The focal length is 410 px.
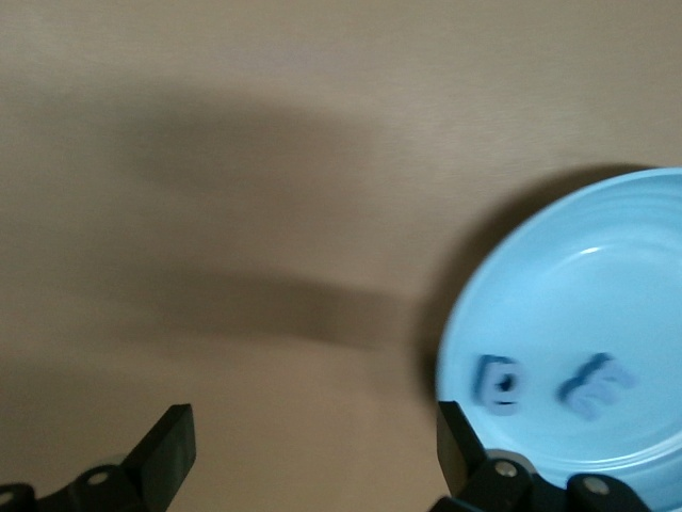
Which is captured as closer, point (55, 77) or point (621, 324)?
point (55, 77)

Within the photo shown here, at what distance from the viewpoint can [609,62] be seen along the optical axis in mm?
186

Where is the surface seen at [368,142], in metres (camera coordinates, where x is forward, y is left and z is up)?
(0.196, -0.012, 0.055)

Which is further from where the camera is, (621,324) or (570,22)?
(621,324)

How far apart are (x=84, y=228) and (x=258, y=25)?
0.429 ft

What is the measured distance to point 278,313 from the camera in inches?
8.66

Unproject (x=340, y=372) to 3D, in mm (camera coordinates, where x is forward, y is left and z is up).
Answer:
(230, 2, -64)

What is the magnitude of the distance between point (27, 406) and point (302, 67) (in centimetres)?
24.2

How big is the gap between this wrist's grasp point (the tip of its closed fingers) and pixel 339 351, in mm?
64

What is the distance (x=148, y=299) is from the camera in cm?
21.7

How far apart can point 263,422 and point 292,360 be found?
45 millimetres

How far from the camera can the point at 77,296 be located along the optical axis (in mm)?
217

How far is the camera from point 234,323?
22.2cm

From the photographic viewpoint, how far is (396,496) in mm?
254

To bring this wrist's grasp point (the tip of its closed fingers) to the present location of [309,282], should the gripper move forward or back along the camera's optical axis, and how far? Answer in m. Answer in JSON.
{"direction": "forward", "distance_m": 0.051}

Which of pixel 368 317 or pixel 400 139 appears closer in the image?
pixel 400 139

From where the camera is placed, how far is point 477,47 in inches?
7.26

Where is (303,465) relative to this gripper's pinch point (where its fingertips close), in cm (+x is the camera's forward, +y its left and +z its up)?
(8.4, 1.4, -6.6)

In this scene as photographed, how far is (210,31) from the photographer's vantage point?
0.182m

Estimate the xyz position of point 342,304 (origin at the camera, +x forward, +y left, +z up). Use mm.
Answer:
(219, 1, -25)

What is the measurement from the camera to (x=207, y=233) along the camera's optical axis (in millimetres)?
208

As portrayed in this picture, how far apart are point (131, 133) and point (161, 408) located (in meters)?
0.151

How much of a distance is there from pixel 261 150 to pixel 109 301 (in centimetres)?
11.5

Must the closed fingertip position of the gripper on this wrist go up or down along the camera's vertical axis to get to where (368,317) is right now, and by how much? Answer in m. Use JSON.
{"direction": "up", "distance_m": 0.028}

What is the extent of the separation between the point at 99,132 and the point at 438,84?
16.1 centimetres
